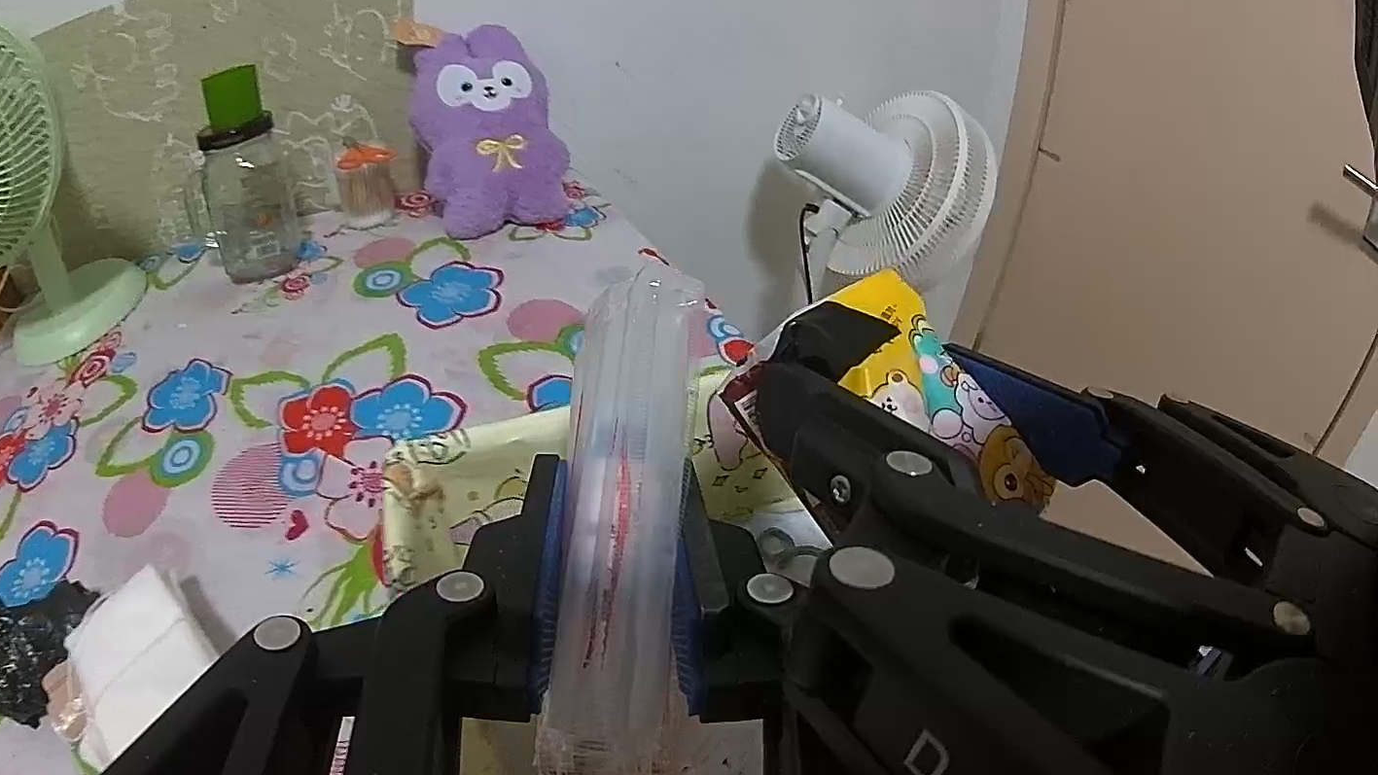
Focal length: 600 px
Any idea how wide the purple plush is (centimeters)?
~12.1 centimetres
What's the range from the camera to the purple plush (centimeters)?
~51.5 centimetres
